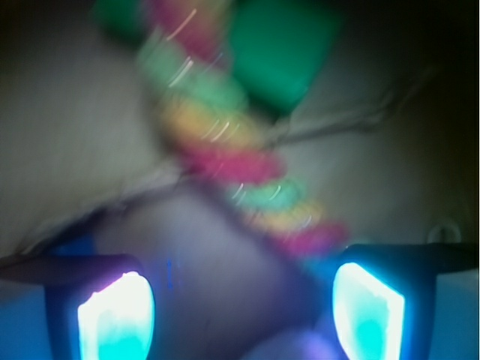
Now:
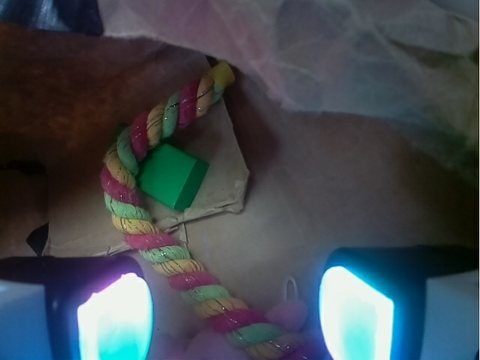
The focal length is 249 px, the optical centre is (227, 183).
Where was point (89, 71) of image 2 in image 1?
out of view
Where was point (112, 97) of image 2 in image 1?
out of view
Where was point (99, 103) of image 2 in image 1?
out of view
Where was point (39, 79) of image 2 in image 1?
out of view
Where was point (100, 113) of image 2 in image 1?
out of view
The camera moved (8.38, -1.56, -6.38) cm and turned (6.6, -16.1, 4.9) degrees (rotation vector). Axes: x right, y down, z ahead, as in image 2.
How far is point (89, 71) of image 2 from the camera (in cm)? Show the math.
Match in image 1: out of view, so can't triangulate
Estimated depth: about 14.3 cm
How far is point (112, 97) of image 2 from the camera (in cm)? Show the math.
Match in image 1: out of view, so can't triangulate
Estimated depth: about 16.0 cm
